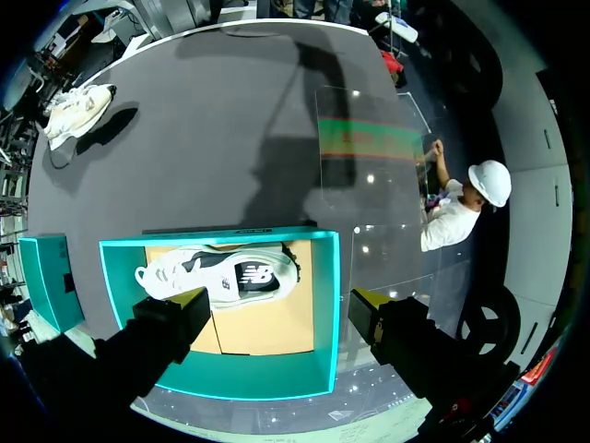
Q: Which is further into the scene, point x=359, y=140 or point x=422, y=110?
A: That would be point x=422, y=110.
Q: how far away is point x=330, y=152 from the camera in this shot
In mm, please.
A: It's roughly 377 mm from the lens.
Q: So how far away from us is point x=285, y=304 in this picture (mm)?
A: Somewhere near 369 mm.
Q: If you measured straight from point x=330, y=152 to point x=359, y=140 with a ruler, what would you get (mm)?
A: It comes to 80 mm.
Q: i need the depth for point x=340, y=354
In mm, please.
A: 386 mm, roughly.
